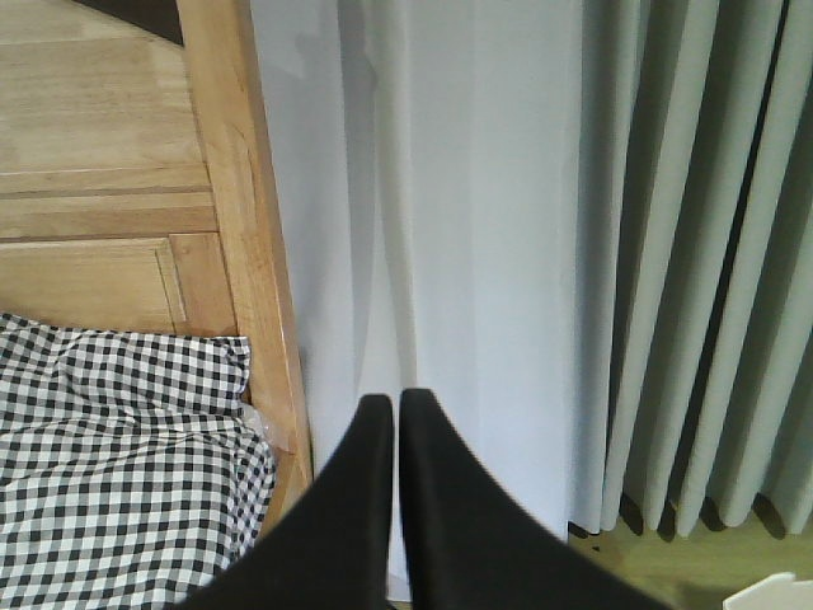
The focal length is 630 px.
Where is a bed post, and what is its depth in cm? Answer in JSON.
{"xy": [219, 31], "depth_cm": 67.1}
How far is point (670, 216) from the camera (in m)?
0.946
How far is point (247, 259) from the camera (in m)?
0.780
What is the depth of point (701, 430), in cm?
110.1
